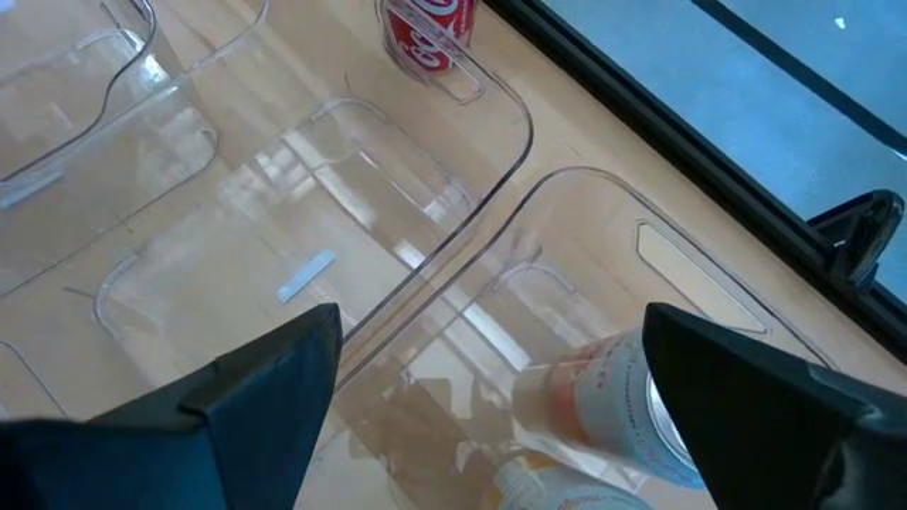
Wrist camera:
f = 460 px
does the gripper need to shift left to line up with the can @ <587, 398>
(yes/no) no
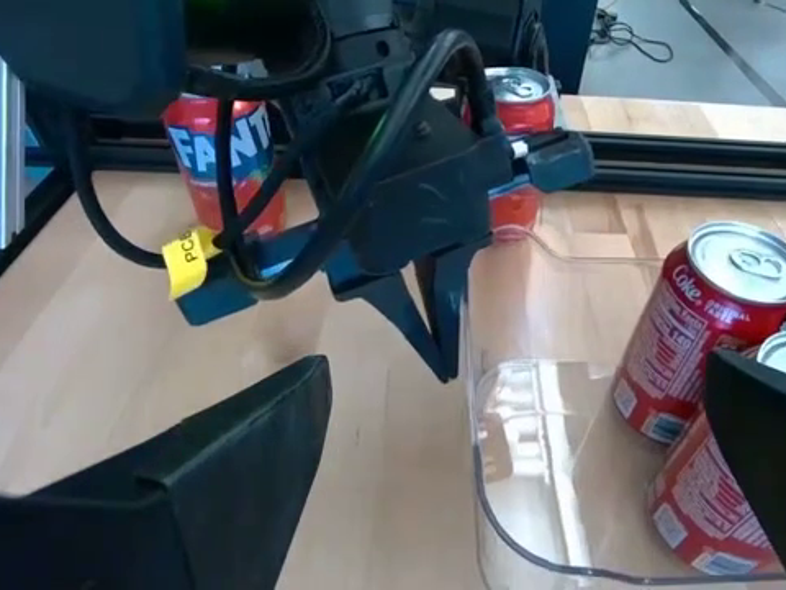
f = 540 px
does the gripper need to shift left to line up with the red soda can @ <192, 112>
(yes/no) yes
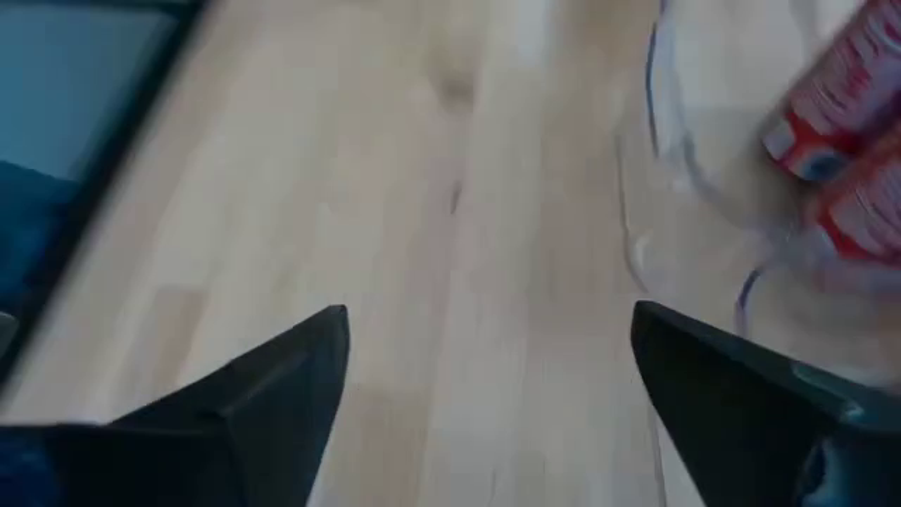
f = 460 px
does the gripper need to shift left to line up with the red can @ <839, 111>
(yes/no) no
